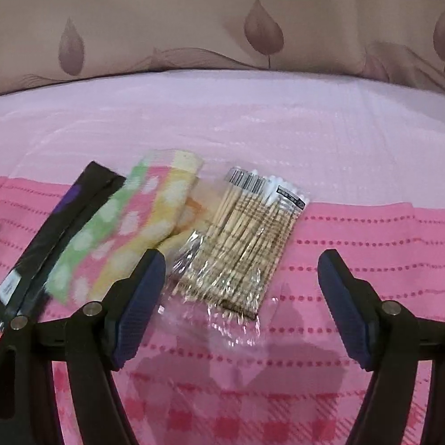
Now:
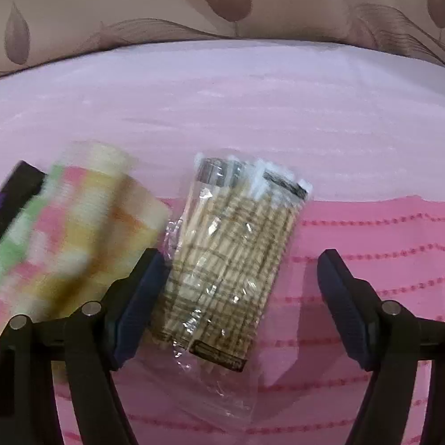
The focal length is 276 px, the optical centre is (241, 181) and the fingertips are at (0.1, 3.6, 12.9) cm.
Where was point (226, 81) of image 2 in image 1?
[262, 108]
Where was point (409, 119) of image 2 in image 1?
[409, 143]
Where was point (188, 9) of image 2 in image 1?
[229, 41]
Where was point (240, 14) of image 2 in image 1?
[273, 49]
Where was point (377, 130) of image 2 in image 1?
[381, 151]
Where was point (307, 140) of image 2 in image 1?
[324, 159]
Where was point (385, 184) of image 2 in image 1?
[383, 193]
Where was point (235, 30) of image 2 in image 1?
[268, 63]
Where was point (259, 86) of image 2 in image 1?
[289, 114]
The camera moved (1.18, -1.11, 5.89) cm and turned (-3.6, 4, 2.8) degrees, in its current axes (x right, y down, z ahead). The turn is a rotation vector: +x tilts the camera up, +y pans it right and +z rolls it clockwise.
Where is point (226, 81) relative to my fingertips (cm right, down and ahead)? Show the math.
In image 1: (262, 108)
Lens distortion: too large to triangulate
Estimated depth ≈ 23.2 cm
Right of the camera ≈ -1.4 cm
Down from the camera ≈ -8.9 cm
From the fingertips = (right, down, depth) − fingertips = (-1.4, -8.9, 23.2) − (0.1, 3.6, 12.9) = (-1.5, -12.5, 10.3) cm
Between the fingers? no
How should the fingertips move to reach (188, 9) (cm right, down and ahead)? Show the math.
In image 1: (229, 41)
Lens distortion: too large to triangulate
Estimated depth ≈ 25.8 cm
Right of the camera ≈ -5.9 cm
Down from the camera ≈ -19.1 cm
From the fingertips = (right, down, depth) − fingertips = (-5.9, -19.1, 25.8) − (0.1, 3.6, 12.9) = (-6.0, -22.7, 12.9) cm
Between the fingers? no
